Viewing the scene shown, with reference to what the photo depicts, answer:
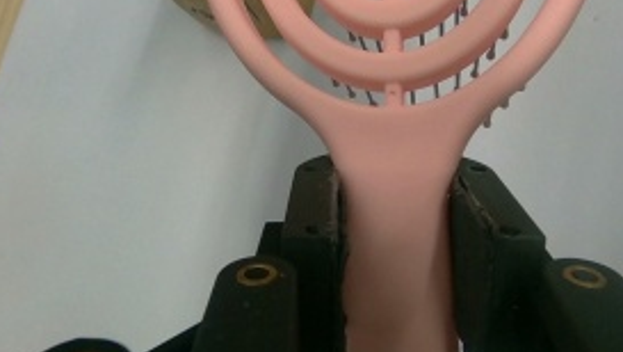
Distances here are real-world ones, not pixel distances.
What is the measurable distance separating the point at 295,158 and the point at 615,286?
0.210 m

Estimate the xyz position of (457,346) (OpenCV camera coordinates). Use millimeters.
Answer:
(25, 29, 84)

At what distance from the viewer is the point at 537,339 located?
2.67 inches

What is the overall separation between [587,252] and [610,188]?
30 mm

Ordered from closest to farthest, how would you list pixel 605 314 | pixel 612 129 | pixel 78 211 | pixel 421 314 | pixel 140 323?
pixel 605 314 → pixel 421 314 → pixel 612 129 → pixel 140 323 → pixel 78 211

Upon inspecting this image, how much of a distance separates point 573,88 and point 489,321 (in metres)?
0.190

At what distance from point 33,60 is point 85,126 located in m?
0.074

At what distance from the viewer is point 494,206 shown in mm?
77

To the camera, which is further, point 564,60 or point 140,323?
point 140,323

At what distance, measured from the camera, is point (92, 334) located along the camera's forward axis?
30.0 cm

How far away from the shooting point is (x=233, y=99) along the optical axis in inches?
11.32

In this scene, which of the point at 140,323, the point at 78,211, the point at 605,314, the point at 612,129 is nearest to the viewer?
the point at 605,314

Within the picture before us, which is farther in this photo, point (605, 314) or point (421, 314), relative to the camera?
point (421, 314)

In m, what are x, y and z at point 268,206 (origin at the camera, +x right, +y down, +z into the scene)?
(-0.022, 0.016, 0.267)

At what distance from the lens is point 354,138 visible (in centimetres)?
8.6

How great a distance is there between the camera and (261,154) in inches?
10.81

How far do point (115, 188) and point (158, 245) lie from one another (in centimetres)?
4.8

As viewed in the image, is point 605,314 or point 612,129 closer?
point 605,314

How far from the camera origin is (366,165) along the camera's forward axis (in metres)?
0.085

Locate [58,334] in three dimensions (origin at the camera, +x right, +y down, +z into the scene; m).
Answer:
(-0.147, 0.093, 0.302)

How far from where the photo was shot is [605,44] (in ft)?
0.722

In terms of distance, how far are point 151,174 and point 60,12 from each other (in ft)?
0.483

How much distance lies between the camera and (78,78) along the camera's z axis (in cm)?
33.4
